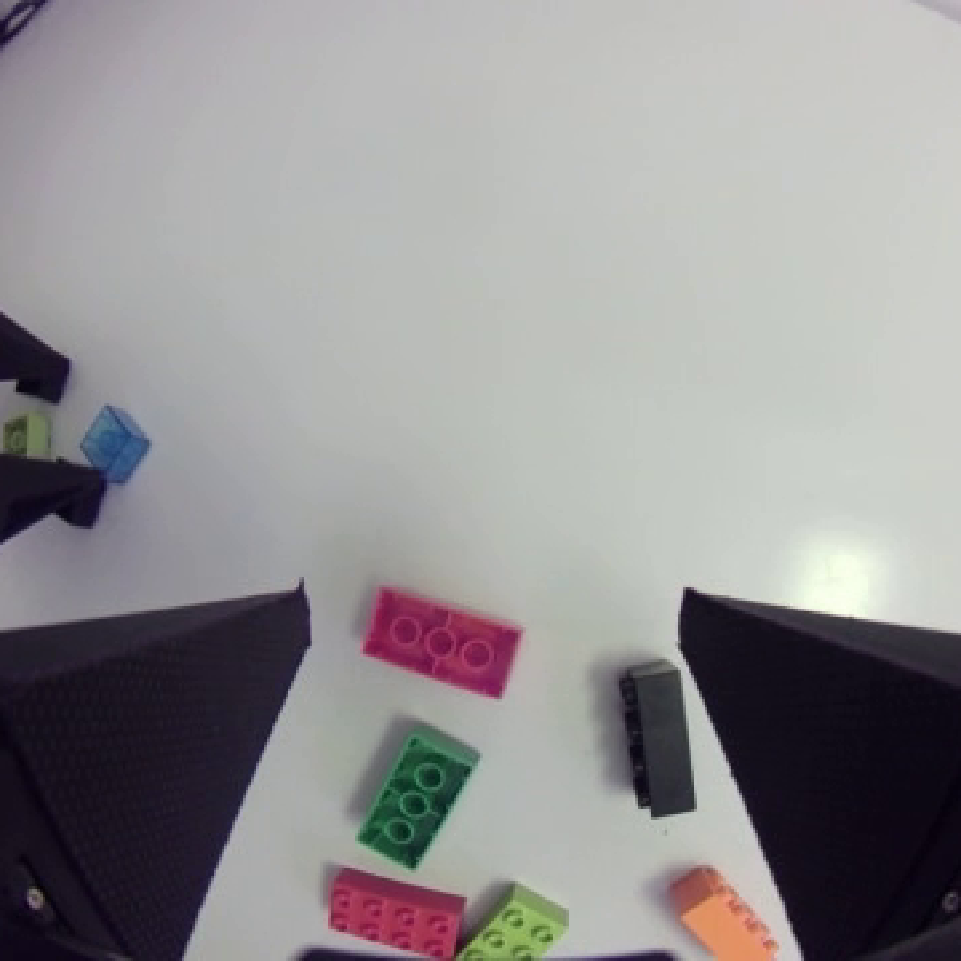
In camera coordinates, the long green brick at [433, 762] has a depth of 10 inches.
